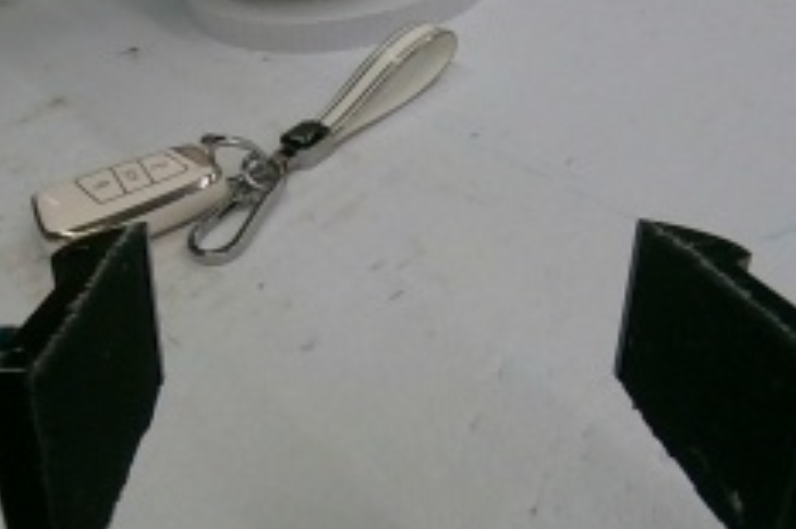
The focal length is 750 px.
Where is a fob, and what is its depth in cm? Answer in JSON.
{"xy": [162, 186], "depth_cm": 25.9}
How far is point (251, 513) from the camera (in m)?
0.186
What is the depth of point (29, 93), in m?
0.352
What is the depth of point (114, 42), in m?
0.379
